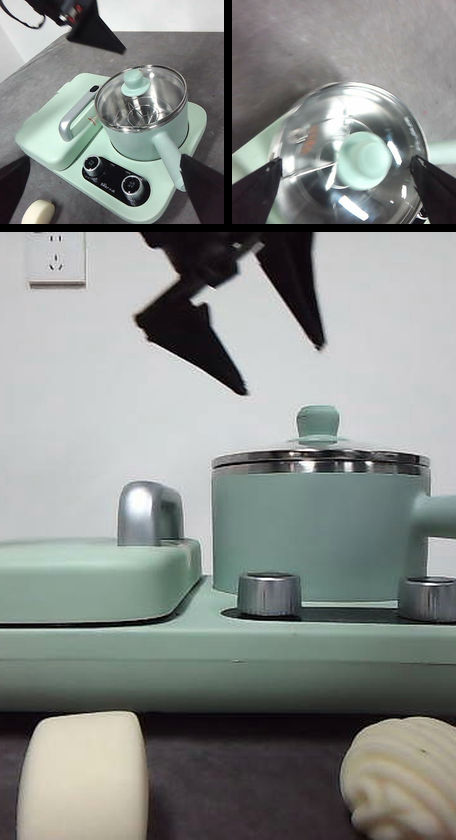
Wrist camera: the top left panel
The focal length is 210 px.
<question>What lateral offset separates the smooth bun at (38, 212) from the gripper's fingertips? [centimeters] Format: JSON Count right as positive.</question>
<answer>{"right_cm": -11.9}</answer>
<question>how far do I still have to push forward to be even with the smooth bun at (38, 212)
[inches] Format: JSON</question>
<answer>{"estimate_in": 7.2}</answer>
